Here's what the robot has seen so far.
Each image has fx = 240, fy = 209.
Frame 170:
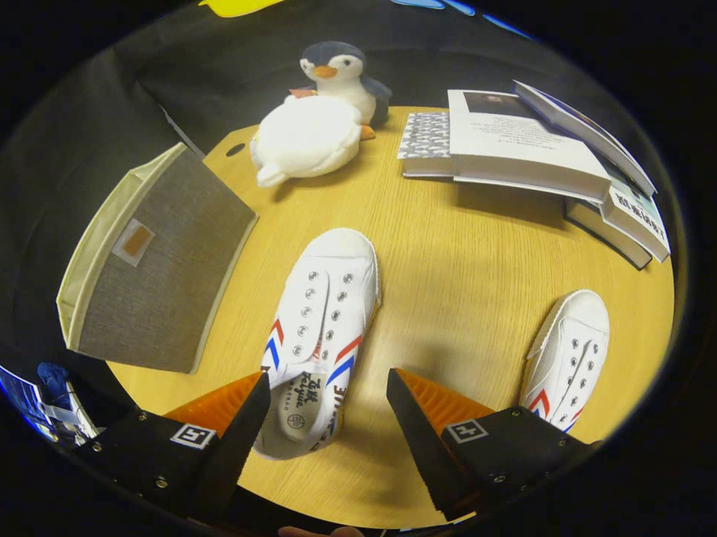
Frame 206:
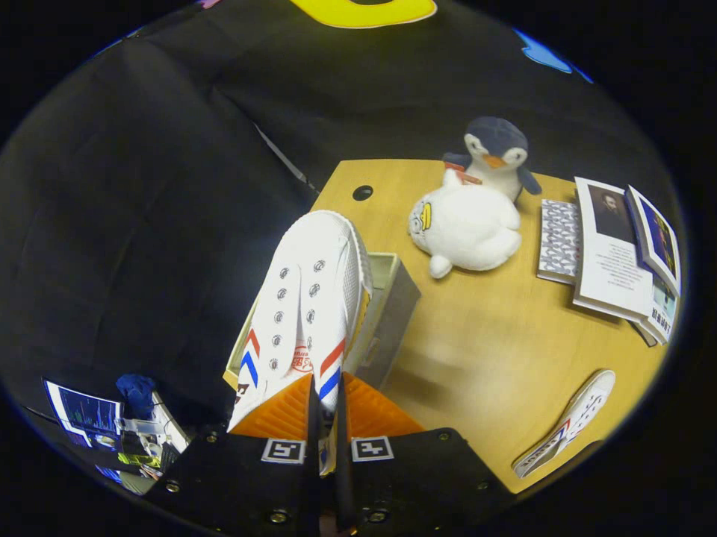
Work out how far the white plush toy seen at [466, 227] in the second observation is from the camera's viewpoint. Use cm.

About 33.3 cm.

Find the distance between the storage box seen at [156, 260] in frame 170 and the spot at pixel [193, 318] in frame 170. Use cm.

About 9.8 cm.

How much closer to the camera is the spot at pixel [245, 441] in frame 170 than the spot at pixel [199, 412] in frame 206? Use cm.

80.8 cm.

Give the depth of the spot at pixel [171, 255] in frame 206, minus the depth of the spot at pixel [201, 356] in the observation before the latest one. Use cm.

43.0 cm.

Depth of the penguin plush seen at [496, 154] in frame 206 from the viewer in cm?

About 27.6 cm.

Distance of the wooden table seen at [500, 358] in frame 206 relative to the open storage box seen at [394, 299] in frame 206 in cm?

About 22.1 cm.

